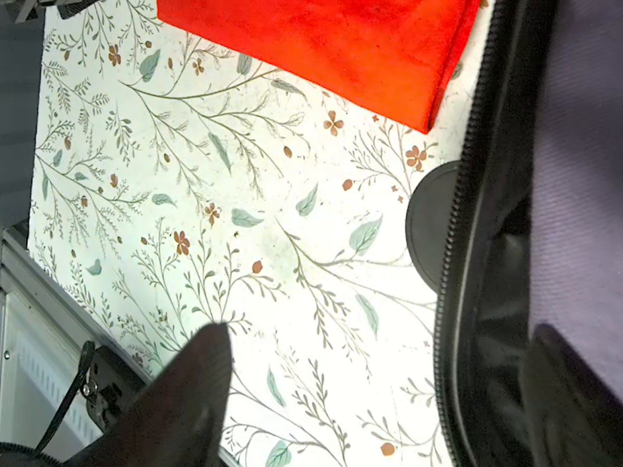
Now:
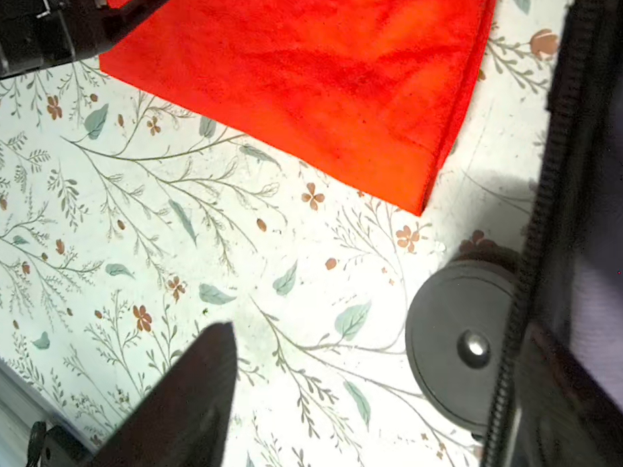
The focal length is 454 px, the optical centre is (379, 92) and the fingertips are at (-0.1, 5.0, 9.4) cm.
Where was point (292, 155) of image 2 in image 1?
[315, 84]
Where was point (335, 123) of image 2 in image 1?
[353, 49]
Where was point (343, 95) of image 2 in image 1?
[361, 23]
